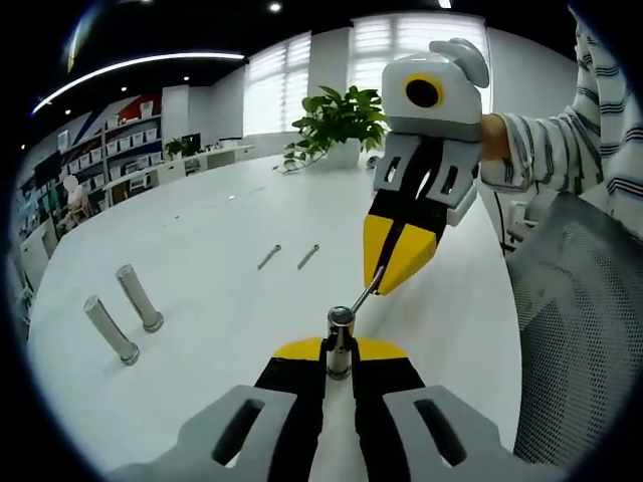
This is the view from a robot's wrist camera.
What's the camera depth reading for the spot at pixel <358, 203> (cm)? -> 44.5cm
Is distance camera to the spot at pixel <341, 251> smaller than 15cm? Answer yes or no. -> No
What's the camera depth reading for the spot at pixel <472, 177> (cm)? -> 11.7cm
